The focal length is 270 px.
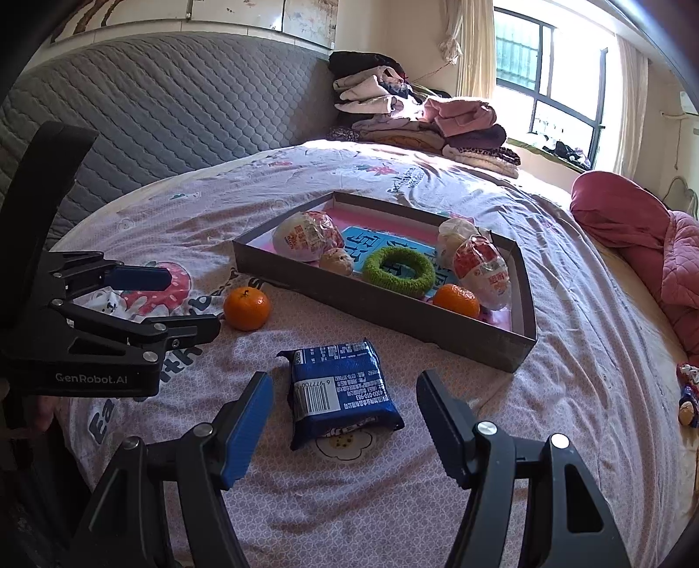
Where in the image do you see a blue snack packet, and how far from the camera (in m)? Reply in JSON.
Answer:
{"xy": [340, 389], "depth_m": 0.148}

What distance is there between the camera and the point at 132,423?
130mm

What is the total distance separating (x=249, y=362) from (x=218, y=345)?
3.4cm

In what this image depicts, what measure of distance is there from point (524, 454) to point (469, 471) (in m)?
0.022

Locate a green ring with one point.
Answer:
[399, 271]

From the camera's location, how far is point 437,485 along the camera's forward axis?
124 mm

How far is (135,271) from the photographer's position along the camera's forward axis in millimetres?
154

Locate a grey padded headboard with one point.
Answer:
(175, 101)

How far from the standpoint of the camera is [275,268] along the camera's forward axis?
9.68 inches

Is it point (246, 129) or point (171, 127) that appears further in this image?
point (246, 129)

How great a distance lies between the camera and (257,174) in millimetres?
562

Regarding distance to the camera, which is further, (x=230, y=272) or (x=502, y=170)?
(x=502, y=170)

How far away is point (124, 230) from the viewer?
336mm

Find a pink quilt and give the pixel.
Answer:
(647, 235)

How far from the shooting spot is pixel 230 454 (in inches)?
2.64

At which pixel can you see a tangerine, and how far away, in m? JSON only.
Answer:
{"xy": [455, 299], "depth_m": 0.201}

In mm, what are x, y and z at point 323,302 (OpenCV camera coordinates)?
(-21, -3, 240)

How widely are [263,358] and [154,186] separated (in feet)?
2.154

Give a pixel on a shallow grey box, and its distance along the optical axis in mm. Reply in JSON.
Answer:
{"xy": [384, 312], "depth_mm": 215}

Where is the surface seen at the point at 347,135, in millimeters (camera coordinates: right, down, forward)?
(5, -876, 1183)

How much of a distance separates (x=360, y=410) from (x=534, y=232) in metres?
0.524

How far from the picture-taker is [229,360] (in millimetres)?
182

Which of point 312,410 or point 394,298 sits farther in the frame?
point 394,298
